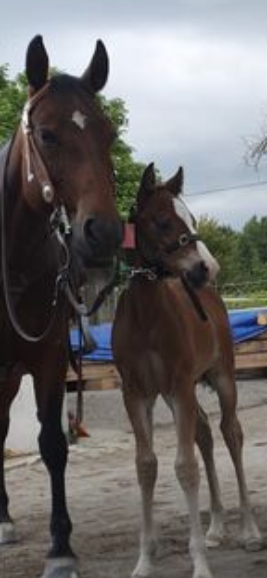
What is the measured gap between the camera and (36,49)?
4590 millimetres

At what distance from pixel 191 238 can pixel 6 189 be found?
994mm

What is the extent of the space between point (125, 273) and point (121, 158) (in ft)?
108

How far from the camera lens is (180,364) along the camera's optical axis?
502cm

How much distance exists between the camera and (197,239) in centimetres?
521

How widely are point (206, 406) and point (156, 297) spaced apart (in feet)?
27.9

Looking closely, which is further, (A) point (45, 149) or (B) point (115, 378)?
(B) point (115, 378)

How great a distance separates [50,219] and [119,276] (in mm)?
832

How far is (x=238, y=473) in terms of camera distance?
5857mm

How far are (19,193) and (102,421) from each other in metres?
8.15

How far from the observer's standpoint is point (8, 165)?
5.11m

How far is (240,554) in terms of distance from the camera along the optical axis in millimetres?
5544

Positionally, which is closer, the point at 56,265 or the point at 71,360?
the point at 56,265

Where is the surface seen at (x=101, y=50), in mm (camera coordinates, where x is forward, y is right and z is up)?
(4749, -159, 1159)

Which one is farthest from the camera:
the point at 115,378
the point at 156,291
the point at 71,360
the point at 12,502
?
the point at 115,378

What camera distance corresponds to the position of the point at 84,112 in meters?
4.54

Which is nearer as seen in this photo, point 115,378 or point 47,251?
point 47,251

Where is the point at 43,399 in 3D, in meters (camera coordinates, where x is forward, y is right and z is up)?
(5.32, -0.48, -0.58)

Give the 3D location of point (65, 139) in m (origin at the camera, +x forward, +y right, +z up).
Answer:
(4.53, -0.31, 0.69)

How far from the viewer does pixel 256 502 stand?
6980 millimetres

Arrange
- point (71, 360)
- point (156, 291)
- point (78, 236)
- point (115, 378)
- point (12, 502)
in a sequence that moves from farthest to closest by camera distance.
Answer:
1. point (115, 378)
2. point (12, 502)
3. point (71, 360)
4. point (156, 291)
5. point (78, 236)

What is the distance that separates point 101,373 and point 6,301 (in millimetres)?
9304

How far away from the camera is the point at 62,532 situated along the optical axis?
5.19m
